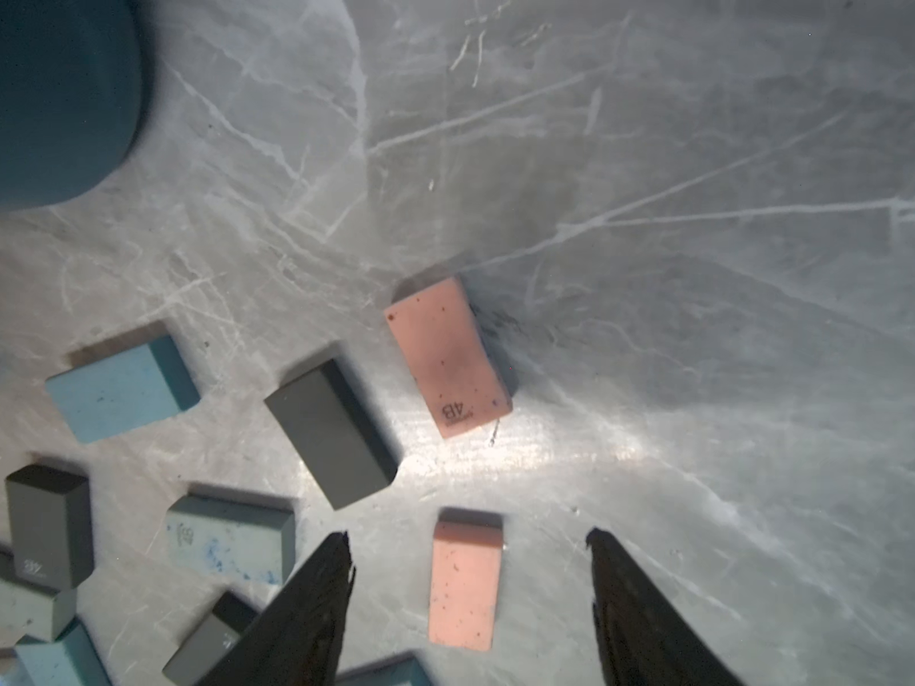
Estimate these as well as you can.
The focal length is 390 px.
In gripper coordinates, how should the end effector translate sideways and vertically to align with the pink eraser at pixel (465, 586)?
The gripper should go 0.002 m left and 0.050 m down.
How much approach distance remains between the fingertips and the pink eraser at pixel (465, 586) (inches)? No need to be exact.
1 inch.
